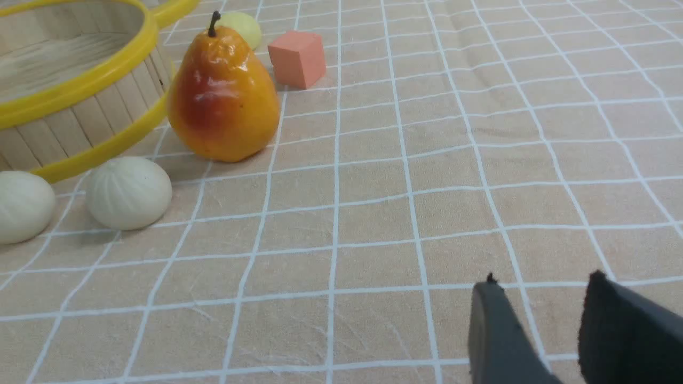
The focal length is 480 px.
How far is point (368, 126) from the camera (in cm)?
38.2
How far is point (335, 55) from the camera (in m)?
0.481
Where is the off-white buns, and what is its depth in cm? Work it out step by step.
Pixel: (21, 205)
Edge pixels: (28, 173), (28, 239)
Span in the image = 239 − 173 = 66 px
Actual span ≈ 4.5 cm
Distance from the camera = focal length × actual span ÷ span in the image = 480 × 4.5 ÷ 66 = 32.7 cm
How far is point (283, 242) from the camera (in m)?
0.299
